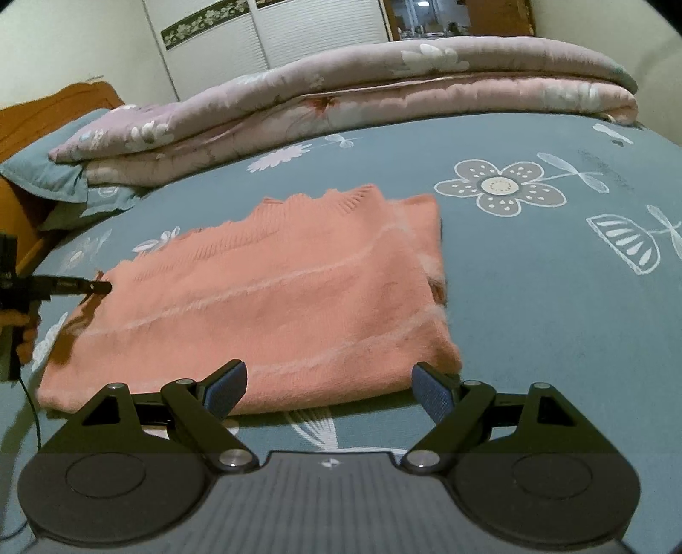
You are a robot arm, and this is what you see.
Query: How distant is the surface at (291, 59) from the surface at (92, 113)?
A: 136 centimetres
B: 202 centimetres
Result: A
Query: Can you tell how far the surface at (291, 59) is from the camera?
A: 83 centimetres
B: 169 centimetres
Result: B
Query: How far back from the lens is the surface at (92, 113)?
A: 89 centimetres
B: 146 centimetres
Result: A
Query: distance camera the surface at (123, 126)
A: 31 centimetres
B: 14 centimetres
C: 65 centimetres
D: 7 centimetres
Result: C
Query: I want to know how far the surface at (294, 107) is from the camera.
A: 63 centimetres
B: 30 centimetres
Result: A
Query: Need depth of the surface at (339, 165) from the camera.
A: 50 centimetres
B: 107 centimetres
C: 488 centimetres
D: 229 centimetres
Result: A
Query: So how far is the surface at (357, 50) from the surface at (294, 107)?
A: 43 centimetres
B: 192 centimetres
C: 20 centimetres
D: 90 centimetres
Result: C
Query: How far into the scene is the surface at (504, 320), counting from the camera?
A: 21 centimetres
B: 10 centimetres
Result: A
